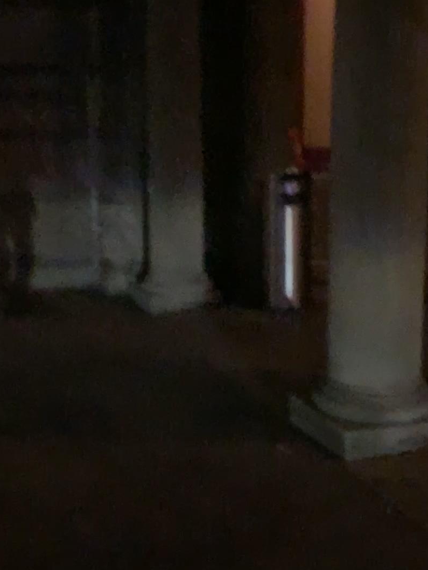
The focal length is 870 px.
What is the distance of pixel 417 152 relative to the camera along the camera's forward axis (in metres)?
3.58

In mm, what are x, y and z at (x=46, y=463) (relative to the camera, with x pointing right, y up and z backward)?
(-701, -744, -3633)

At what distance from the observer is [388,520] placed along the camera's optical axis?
3077 millimetres

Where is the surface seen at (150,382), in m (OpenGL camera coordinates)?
(-0.34, -0.53, -4.67)

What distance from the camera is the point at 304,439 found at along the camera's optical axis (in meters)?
3.85

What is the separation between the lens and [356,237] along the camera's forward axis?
368 centimetres

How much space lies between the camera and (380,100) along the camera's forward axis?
140 inches

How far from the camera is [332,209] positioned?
3714 millimetres

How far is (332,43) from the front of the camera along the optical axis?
3563 mm

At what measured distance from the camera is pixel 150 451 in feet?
12.3

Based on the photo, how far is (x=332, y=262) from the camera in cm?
375
